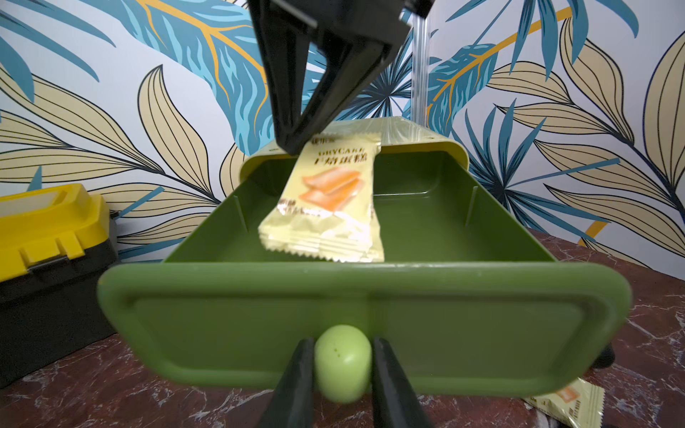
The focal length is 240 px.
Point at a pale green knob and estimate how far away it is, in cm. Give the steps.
Position in the image: (343, 346)
Opposite edges: (314, 364), (371, 364)
Size in the image = 371 - 314 = 57 px
Physical size: about 1.9 cm
Depth = focal length * physical size / size in the image = 240 * 1.9 / 57 = 8.0 cm
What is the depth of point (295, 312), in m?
0.090
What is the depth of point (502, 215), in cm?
14.9
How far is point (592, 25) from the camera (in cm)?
40.6
